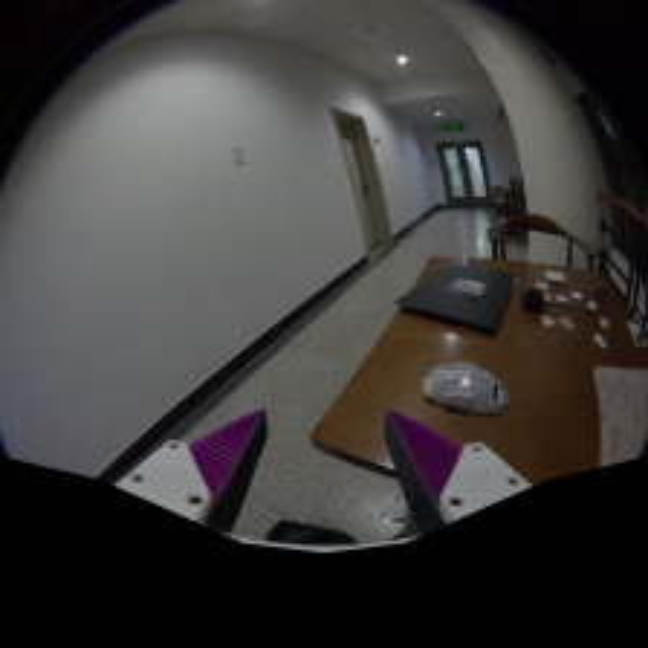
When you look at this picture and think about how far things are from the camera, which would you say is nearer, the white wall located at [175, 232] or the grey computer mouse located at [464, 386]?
the grey computer mouse
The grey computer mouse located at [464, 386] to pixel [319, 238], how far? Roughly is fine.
~2.4 meters
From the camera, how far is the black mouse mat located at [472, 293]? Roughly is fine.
~0.5 meters
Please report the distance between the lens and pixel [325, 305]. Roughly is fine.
~2.6 meters
